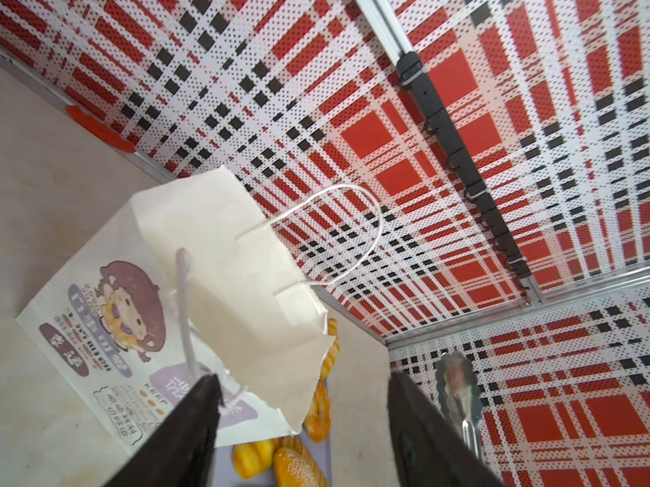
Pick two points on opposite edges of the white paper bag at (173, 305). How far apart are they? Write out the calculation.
Real size ≈ 20.0 cm
Opposite edges: (105, 224), (281, 435)
Size in pixels = √((281 − 105)² + (435 − 224)²) = 275 px
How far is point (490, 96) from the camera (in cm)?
45.8
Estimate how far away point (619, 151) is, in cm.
50.3
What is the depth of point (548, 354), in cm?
74.4
